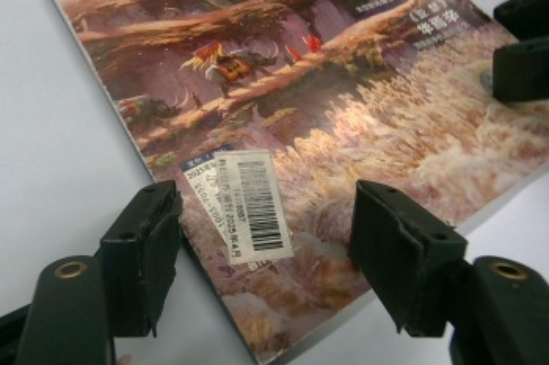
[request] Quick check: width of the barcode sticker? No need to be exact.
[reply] ~2 cm
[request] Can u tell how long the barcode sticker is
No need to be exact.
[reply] ~3 cm
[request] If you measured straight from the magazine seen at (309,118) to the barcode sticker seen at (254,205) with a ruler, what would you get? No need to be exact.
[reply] ~4 cm
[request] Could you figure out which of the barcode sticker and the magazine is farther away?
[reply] the magazine
